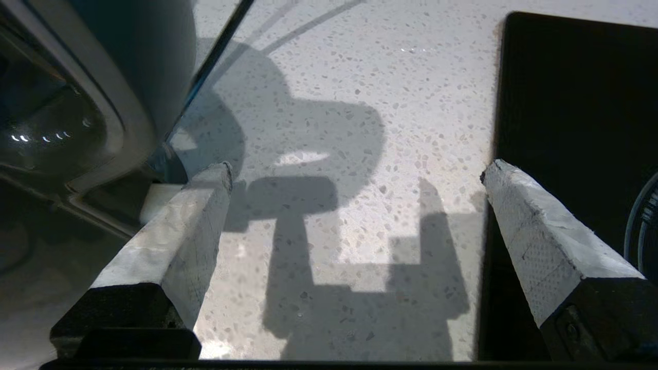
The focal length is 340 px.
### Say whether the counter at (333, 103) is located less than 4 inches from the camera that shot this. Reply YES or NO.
NO

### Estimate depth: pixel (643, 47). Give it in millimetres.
218

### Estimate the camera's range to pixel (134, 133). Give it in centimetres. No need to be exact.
7

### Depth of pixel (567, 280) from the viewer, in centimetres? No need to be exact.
8

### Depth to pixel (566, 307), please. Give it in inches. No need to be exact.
3

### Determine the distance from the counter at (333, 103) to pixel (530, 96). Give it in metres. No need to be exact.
0.12

